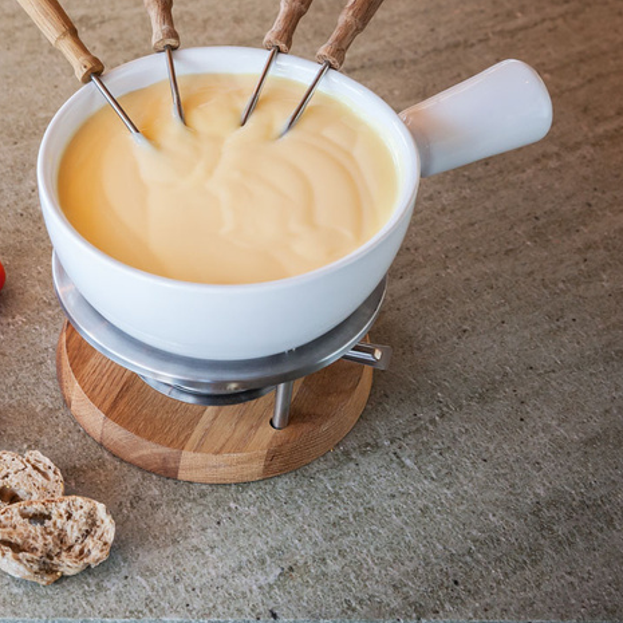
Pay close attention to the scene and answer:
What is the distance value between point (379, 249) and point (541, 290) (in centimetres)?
43

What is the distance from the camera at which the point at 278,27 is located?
74 cm

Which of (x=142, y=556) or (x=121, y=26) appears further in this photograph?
(x=121, y=26)

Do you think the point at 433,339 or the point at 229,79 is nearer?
the point at 229,79

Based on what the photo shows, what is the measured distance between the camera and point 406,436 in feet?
2.86

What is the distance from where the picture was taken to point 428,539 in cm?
80

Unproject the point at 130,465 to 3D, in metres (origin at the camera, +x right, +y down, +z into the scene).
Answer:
(-0.15, 0.13, 0.82)

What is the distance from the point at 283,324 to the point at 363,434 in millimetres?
255

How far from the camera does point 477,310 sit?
3.26 ft

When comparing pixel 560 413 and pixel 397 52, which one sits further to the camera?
pixel 397 52

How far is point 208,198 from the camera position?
2.25 ft

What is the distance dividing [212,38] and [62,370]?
621mm

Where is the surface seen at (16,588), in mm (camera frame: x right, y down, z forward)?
(-224, 211, 729)

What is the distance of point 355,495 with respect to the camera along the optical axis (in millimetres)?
821

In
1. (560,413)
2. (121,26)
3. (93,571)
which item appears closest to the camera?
(93,571)

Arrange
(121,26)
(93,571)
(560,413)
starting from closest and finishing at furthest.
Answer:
(93,571) → (560,413) → (121,26)

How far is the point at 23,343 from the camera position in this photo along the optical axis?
0.90 m

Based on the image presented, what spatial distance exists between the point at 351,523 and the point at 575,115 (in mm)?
685

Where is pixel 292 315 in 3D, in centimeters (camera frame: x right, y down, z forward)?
(-1, 0, 64)

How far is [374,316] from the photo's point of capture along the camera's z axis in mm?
759

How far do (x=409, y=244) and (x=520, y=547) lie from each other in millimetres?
376

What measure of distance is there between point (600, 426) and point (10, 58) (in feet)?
2.76

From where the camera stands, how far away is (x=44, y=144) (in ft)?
2.23
